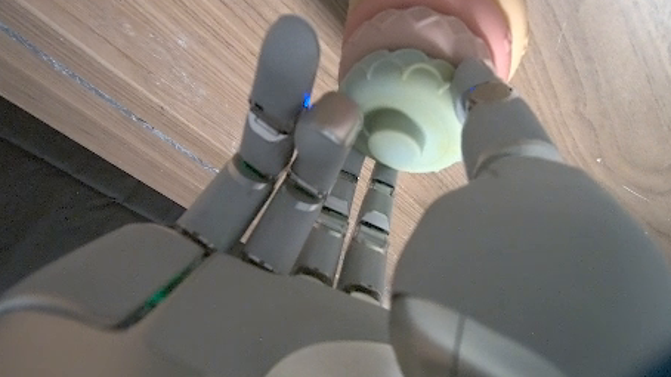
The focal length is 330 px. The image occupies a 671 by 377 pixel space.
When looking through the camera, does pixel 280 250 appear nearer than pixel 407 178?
Yes

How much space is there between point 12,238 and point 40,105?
19.2 cm

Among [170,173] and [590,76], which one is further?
[170,173]

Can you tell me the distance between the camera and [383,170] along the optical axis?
157mm

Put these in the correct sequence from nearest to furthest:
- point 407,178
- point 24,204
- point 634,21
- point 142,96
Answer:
point 634,21, point 407,178, point 142,96, point 24,204

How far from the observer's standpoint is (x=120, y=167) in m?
0.599

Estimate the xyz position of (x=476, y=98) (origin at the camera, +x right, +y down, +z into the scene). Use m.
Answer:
(0.040, -0.024, 0.095)

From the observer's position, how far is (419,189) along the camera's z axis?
0.311 m

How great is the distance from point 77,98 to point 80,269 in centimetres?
48.1

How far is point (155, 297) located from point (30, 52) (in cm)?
47.1

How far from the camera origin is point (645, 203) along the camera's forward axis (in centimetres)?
22.3

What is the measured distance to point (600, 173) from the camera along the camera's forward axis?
216 millimetres

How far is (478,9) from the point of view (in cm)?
13.3

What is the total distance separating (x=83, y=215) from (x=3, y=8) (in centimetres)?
33.2

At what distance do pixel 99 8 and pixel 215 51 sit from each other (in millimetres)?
103

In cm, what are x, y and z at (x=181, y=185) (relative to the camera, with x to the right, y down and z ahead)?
(-25.9, -0.4, 55.8)

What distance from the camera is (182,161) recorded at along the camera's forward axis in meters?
0.475

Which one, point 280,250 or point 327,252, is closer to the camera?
point 280,250

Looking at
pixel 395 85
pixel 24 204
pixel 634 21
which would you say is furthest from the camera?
pixel 24 204

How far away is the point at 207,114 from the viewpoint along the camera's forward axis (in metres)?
0.343

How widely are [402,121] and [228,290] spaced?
90 millimetres

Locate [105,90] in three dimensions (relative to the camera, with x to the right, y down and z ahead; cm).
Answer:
(-26.5, -10.4, 38.7)

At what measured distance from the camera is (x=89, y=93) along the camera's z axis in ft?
1.340
